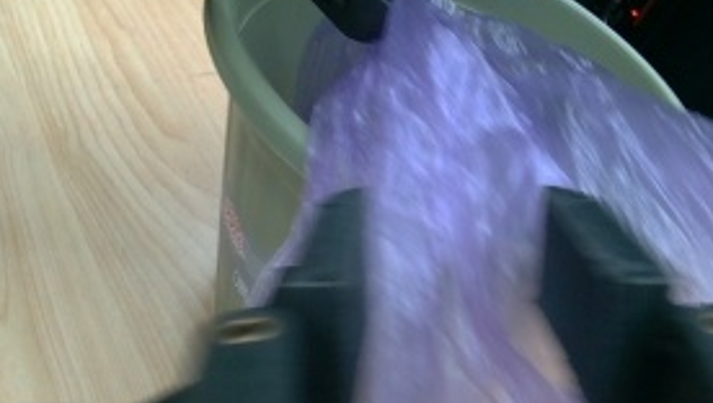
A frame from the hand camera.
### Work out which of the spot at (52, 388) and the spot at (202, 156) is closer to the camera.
spot at (52, 388)

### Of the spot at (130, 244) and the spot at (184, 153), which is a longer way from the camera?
spot at (184, 153)

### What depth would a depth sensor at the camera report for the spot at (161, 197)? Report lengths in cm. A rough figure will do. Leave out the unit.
38

